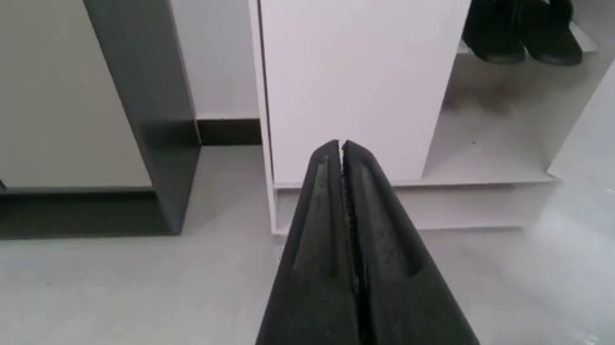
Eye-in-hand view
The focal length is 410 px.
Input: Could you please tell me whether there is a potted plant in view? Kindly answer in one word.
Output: No
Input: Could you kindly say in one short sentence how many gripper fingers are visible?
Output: There are two gripper fingers visible.
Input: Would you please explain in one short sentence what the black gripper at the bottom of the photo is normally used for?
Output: It is normally used for grasping and holding objects.
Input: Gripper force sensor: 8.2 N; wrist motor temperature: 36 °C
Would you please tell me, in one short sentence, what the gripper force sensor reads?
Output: The gripper force sensor reads 8.2 N.
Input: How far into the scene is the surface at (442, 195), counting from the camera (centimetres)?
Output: About 67.9cm from the camera.
